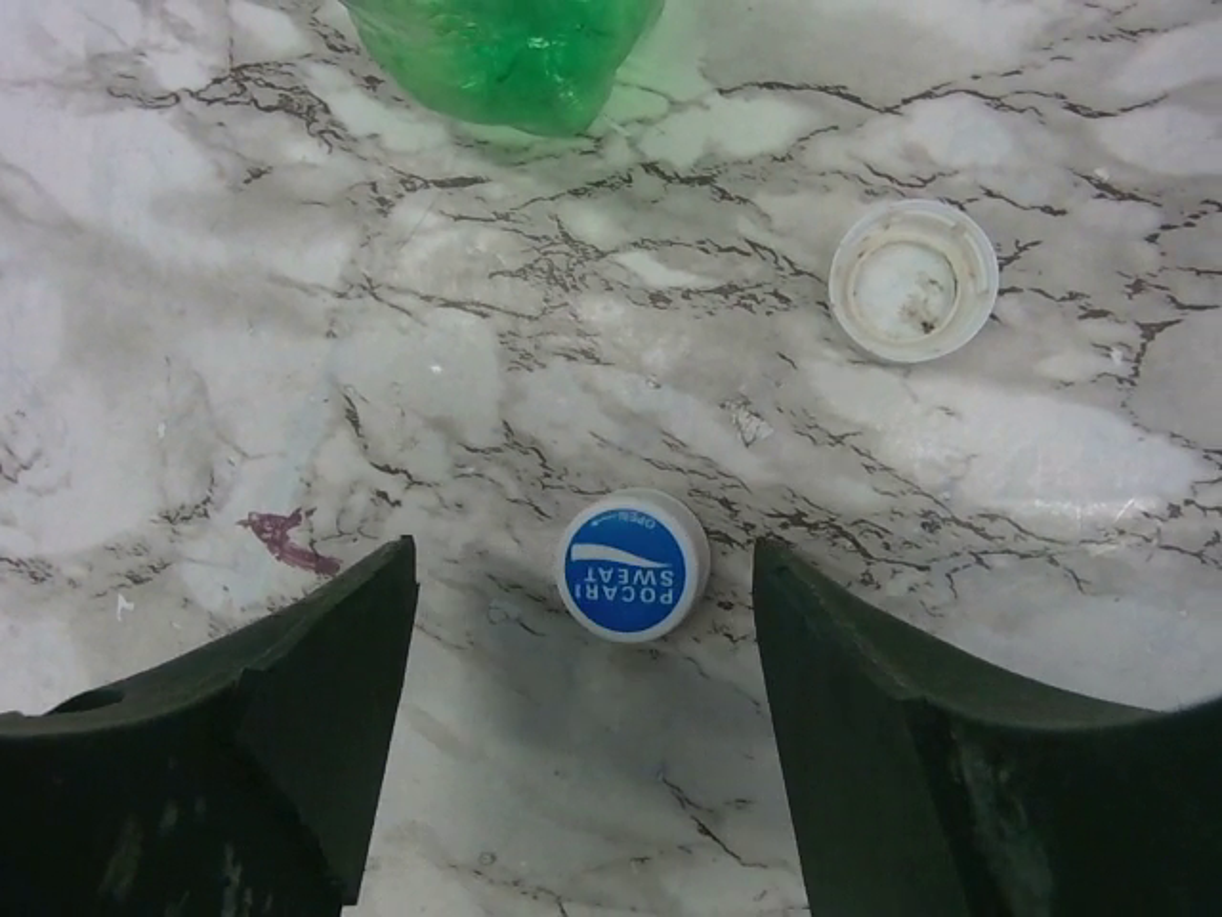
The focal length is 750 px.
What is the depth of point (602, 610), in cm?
14.9
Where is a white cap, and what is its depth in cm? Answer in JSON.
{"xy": [913, 268], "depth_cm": 15.1}
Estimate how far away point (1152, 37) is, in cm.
14.3
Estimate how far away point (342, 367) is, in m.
0.176
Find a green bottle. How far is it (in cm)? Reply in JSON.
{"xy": [527, 65], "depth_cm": 13.8}
